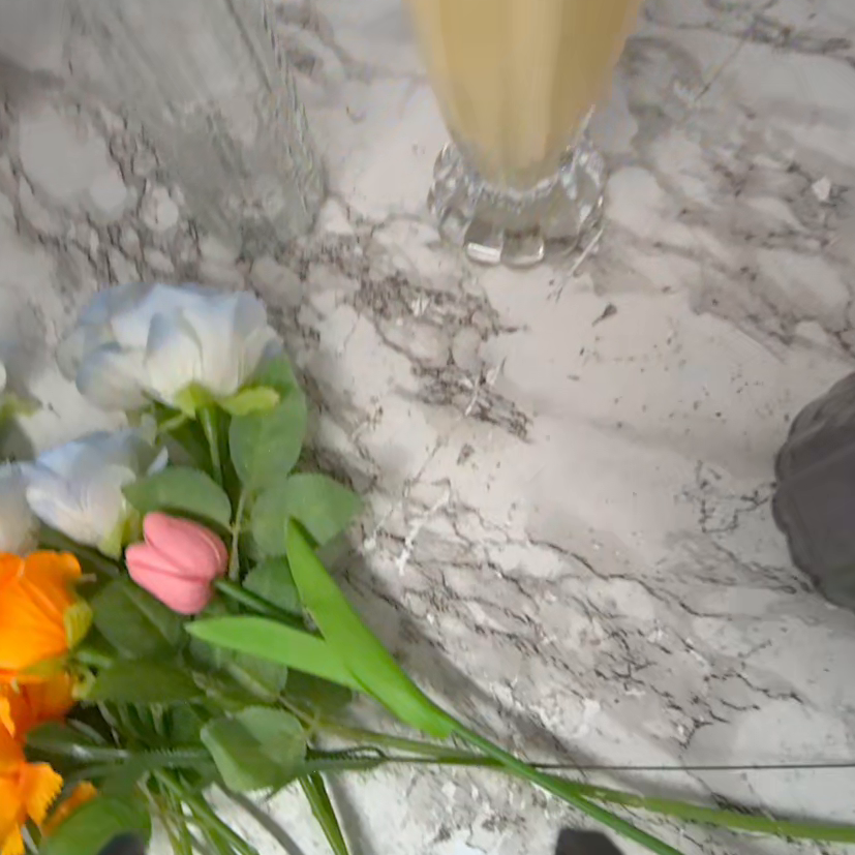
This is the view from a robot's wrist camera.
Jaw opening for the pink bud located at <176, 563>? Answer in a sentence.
A gripper closing on the pink bud located at <176, 563> needs an opening of about 3.5 cm.
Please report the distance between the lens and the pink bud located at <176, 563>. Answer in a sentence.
The photo places the pink bud located at <176, 563> at a depth of 28.8 cm.
